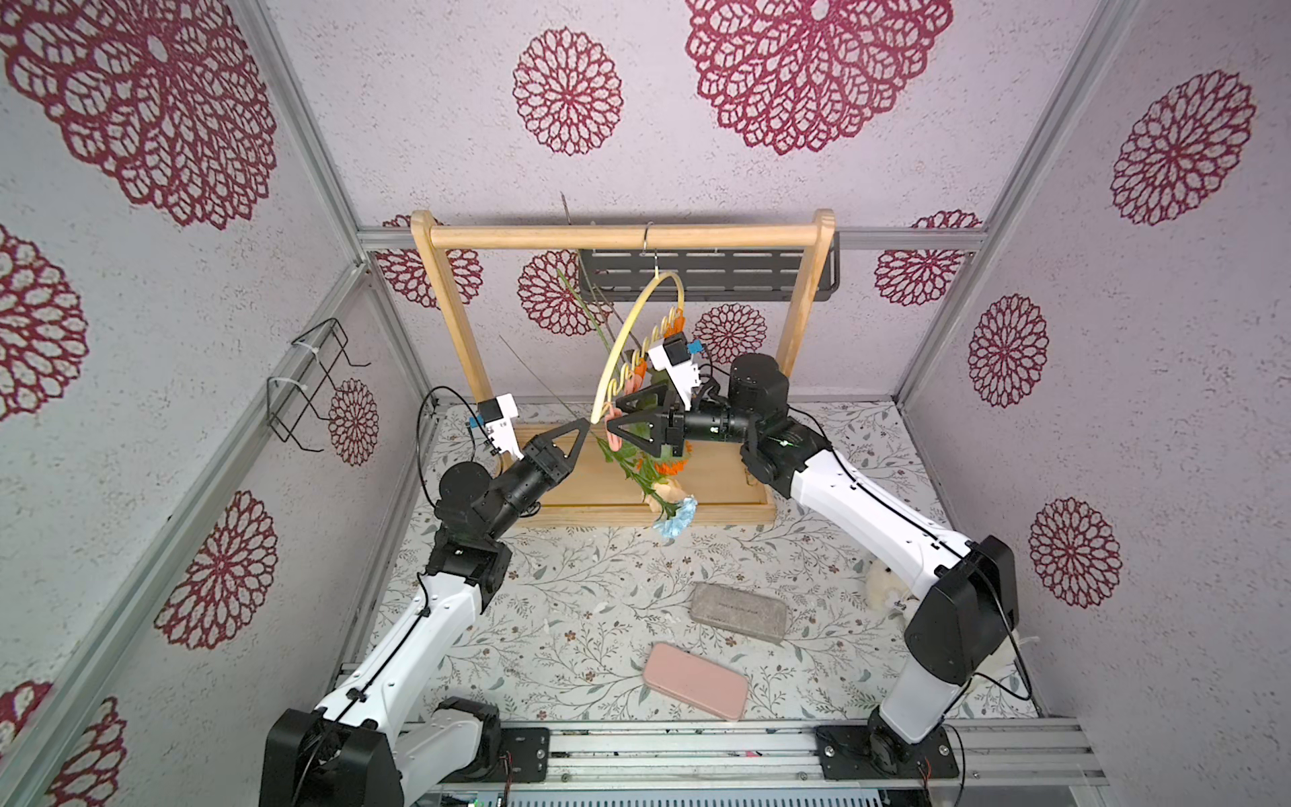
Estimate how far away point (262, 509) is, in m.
0.743
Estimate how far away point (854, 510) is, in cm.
53.4
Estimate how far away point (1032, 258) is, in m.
0.873
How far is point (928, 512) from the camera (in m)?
1.038
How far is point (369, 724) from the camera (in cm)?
41.5
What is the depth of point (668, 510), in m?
0.729
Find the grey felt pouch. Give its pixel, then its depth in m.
(758, 617), 0.861 m
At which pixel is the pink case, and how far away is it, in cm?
(701, 683), 80.7 cm
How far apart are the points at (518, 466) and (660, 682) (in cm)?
42.7
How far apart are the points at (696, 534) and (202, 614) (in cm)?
76.4
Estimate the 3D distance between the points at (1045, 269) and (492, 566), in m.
0.999
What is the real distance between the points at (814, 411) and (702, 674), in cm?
69.0
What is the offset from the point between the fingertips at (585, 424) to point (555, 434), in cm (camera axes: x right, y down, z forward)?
-3.9, 1.6, -2.9
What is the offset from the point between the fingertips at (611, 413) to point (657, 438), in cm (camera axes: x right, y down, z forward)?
6.2, 3.5, -4.5
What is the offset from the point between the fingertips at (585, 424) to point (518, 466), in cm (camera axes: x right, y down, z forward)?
-8.2, 5.8, -5.7
